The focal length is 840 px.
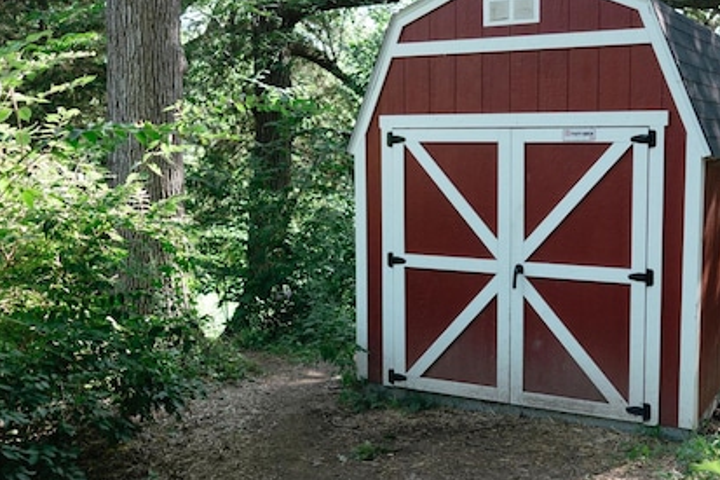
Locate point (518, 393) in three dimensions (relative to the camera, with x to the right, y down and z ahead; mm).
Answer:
(1189, 1149, 6203)

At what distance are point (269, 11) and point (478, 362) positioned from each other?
22.7ft

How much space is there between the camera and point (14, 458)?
14.0 ft

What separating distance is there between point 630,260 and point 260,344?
487cm

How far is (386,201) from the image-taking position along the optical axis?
670 cm

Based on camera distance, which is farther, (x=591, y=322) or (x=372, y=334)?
(x=372, y=334)

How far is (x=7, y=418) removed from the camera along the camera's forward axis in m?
4.19

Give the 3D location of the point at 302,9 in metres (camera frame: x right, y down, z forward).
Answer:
(-0.79, -3.22, 11.78)

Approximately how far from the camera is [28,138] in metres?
4.21

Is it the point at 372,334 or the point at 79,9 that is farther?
the point at 79,9

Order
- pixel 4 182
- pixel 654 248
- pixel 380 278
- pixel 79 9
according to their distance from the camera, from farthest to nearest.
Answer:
pixel 79 9
pixel 380 278
pixel 654 248
pixel 4 182

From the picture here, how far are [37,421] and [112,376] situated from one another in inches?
19.4

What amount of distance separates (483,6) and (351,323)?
3026 mm

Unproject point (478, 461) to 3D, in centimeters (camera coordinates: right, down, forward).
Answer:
(78, 145, 544)

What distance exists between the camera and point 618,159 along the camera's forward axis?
5675 millimetres

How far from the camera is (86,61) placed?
10567 millimetres

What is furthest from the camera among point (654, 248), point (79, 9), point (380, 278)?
point (79, 9)

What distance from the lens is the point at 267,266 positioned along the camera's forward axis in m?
9.63

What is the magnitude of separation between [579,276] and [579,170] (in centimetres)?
76

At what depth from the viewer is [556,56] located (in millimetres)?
5811

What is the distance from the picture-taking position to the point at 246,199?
9901mm

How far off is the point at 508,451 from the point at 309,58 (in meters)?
8.32

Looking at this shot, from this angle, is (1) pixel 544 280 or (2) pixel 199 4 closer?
(1) pixel 544 280
